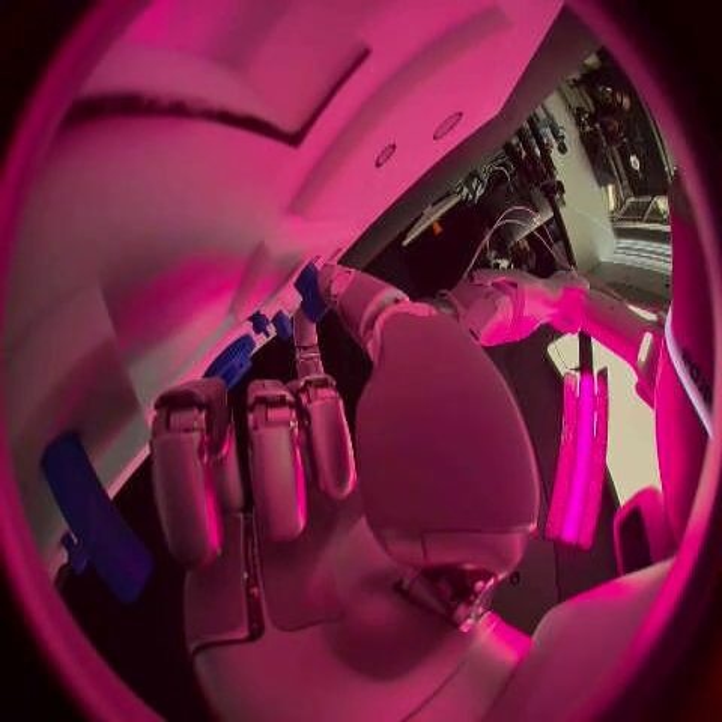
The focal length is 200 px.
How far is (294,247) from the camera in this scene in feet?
0.323

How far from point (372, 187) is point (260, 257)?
0.072 m

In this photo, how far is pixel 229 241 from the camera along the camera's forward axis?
0.060 metres

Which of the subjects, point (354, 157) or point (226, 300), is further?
point (226, 300)

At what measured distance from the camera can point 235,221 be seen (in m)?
0.055

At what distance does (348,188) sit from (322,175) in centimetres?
2.1

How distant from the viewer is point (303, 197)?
0.072m

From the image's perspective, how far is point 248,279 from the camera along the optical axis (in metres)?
0.090

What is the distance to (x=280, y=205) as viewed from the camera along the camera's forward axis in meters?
0.068

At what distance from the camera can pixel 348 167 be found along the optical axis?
0.066 meters

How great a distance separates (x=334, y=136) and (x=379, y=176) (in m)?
0.047

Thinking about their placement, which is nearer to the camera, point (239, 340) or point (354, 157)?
point (354, 157)

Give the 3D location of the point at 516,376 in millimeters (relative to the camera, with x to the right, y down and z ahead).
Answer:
(1597, 130, 1643)

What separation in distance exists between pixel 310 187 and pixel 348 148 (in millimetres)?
20

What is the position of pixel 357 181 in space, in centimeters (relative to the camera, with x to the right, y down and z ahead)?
(0.0, -6.9, 8.2)

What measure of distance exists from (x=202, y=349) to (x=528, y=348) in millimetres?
2485

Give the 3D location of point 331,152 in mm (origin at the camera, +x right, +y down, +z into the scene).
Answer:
(-10, -64, 61)

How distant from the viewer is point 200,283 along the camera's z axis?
0.204 feet

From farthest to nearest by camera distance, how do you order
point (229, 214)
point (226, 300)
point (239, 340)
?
1. point (239, 340)
2. point (226, 300)
3. point (229, 214)

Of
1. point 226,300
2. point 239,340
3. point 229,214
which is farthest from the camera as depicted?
point 239,340

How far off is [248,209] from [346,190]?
0.160 ft

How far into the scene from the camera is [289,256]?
0.332 feet

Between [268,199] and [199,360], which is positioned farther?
[199,360]
